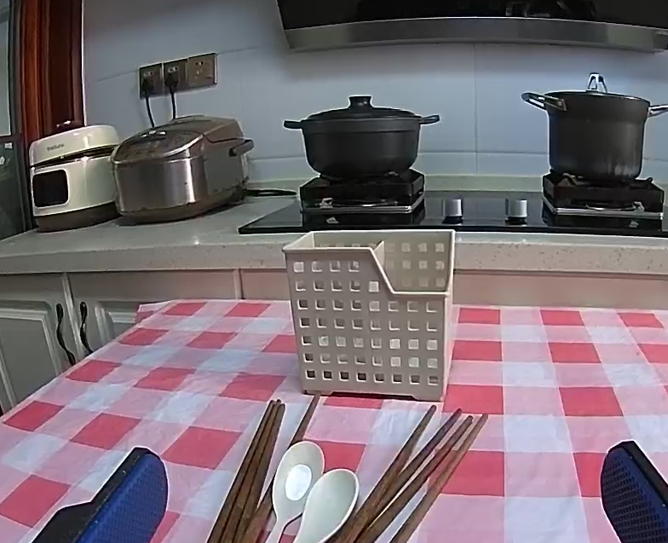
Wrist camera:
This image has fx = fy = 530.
Query: So how far away from us is pixel column 13, row 379 in this picture?
Options: 291 mm | 560 mm | 1077 mm
Result: 1077 mm
Query: From where the camera sits, does pixel column 174, row 104 lie nearer than pixel column 656, row 118?
Options: Yes | No
Result: No
Query: How far from the camera would you say pixel column 156, row 77 is?
Options: 1392 mm | 359 mm | 706 mm
Result: 1392 mm
Query: How far off is pixel column 156, row 77 from pixel column 32, row 119?
Options: 424 mm | 221 mm
Result: 424 mm
Query: Where along the depth axis is pixel column 530, row 337, counting from the camera?
Options: 606 mm | 1181 mm
Result: 606 mm
Query: From the camera, how far is pixel column 136, row 268?
Options: 518 mm | 856 mm | 1414 mm
Result: 856 mm
